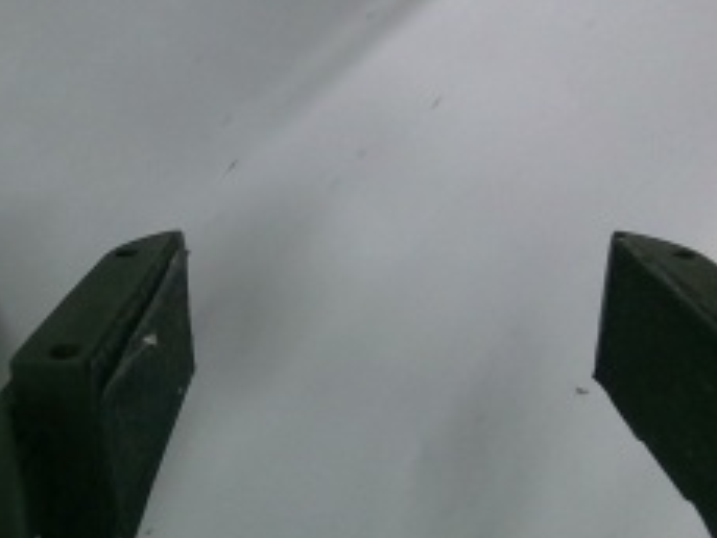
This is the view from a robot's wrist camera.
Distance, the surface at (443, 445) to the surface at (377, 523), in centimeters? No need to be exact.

approx. 2 cm

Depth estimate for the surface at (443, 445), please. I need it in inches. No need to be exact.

approx. 6 in

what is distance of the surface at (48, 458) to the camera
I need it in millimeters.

approx. 69 mm

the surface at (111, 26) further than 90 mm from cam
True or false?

true

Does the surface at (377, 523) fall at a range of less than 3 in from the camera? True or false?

false

